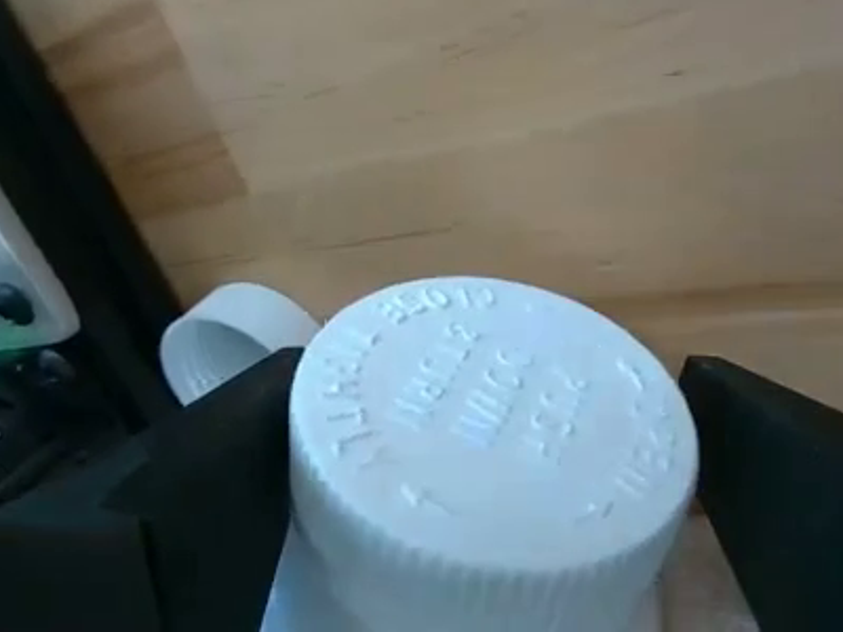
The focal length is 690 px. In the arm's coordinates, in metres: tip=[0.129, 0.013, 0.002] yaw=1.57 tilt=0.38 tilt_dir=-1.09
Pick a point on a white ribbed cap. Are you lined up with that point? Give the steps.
White ribbed cap: pixel (487, 426)
Where the gripper would land: (494, 378)
Offset right in the picture ≈ 0.005 m
Offset up in the picture ≈ 0.011 m (as if seen from straight overhead; perspective puts the point's pixel below the landing spot)
Picture right, in the arm's axes = (cos(yaw), sin(yaw)) = (cos(1.57), sin(1.57)) = (0.001, 1.000)
Picture up, in the arm's axes = (-sin(yaw), cos(yaw)) = (-1.000, 0.001)
Move = offset right × picture right + offset up × picture up = 0.005 × (0.001, 1.000) + 0.011 × (-1.000, 0.001) = (-0.011, 0.005) m
Target = tip + move = (0.129, 0.013) + (-0.011, 0.005) = (0.118, 0.018) m
Distance to move = √((-0.011)² + 0.005²) = 0.012 m
Lined up (within 0.02 m)? 0.012 < 0.02, so yes
